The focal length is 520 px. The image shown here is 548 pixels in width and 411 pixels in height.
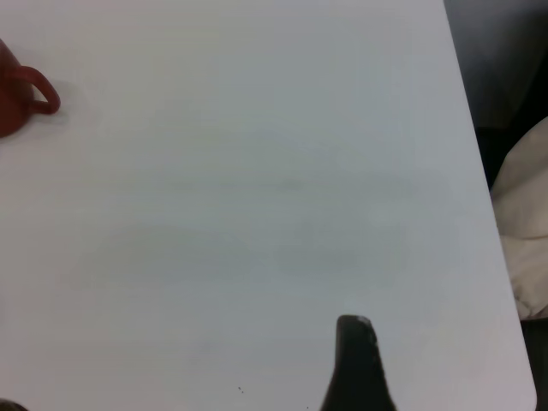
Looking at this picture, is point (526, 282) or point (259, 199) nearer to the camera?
point (259, 199)

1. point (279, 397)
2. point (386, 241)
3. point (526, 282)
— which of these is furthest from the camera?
point (526, 282)

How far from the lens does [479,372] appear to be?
43.1cm

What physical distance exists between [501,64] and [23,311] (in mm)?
998

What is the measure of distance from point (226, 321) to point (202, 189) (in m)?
0.136

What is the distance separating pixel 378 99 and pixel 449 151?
9.5 cm

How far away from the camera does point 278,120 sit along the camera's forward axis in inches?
21.94

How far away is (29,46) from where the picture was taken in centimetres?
60.1

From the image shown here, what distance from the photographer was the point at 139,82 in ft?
1.897

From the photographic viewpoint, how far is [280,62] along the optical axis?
599 mm

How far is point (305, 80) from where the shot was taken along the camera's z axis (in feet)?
1.922

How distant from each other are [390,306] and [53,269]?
0.986ft

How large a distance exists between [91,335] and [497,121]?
1.064 m

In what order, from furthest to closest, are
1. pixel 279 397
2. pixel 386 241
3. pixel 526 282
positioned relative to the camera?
pixel 526 282 → pixel 386 241 → pixel 279 397

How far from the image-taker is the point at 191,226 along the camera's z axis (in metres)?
0.492

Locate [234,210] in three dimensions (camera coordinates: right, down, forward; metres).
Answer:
(-0.034, 0.000, 0.502)

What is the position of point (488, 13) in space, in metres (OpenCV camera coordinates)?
(0.404, -0.363, 0.969)

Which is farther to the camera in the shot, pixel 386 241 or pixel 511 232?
pixel 511 232

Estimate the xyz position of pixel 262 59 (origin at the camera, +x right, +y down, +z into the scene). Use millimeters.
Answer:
(-8, -173, 600)

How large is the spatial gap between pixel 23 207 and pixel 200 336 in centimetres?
21.4

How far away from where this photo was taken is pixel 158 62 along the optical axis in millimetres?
594

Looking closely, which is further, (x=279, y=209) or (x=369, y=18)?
(x=369, y=18)

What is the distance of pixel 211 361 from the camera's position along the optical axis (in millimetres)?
431
